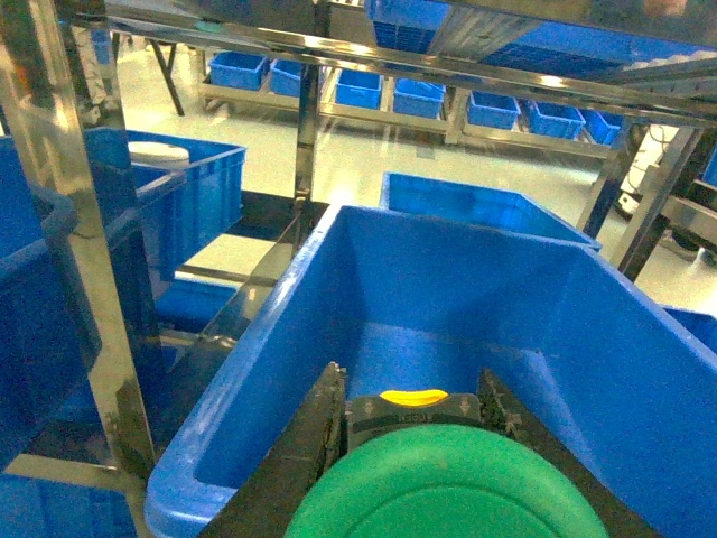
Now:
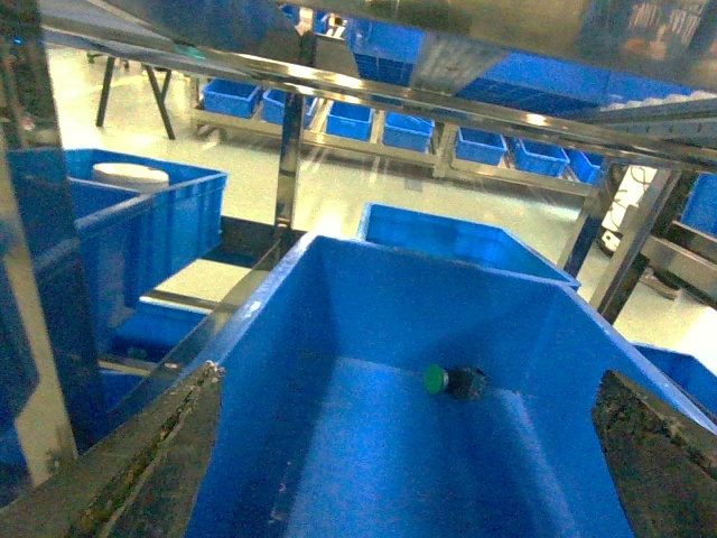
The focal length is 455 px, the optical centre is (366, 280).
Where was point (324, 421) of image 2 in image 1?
[357, 383]
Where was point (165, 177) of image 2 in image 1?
[185, 154]
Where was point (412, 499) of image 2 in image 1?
hidden
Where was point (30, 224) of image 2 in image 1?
[103, 203]
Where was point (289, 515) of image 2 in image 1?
hidden
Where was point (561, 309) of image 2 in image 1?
[583, 271]
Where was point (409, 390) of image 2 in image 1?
[435, 352]
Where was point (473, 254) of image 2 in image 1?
[491, 220]
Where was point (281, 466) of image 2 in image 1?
hidden
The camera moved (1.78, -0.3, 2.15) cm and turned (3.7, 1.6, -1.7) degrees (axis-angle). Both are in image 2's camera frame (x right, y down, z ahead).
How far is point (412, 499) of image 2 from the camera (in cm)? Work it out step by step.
Same point in image 1: hidden, so can't triangulate
Depth by eye ≈ 44.0 cm
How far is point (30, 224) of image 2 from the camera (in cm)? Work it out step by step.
Same point in image 1: (103, 203)
Lens distortion: small
Without the rotation = (103, 203) rotated by (-3.7, -1.6, 1.7) degrees = (90, 224)
Parallax in x = 90 − 30 = 60 px
Pixels from centre = 90 − 366 = -276 px
Depth = (focal length × move right − pixels from centre × move ahead) ÷ parallax = (455 × 1.78 − (-276) × 2.15) ÷ 60 = (809.9 − (-593.4)) ÷ 60 = 1403.3 ÷ 60 = 23.4 cm
